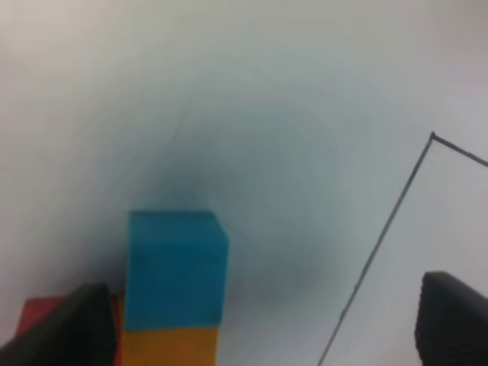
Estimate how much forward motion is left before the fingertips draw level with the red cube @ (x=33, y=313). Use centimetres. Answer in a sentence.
Looking down the gripper's axis, the fingertips are behind the red cube @ (x=33, y=313) by 6.1 cm.
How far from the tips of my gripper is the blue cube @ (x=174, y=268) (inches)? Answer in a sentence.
The straight-line distance between the gripper tips and the blue cube @ (x=174, y=268) is 2.3 in.
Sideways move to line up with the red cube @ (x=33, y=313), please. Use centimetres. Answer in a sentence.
The arm's lateral step to align the jaws with the red cube @ (x=33, y=313) is 8.8 cm to the left.
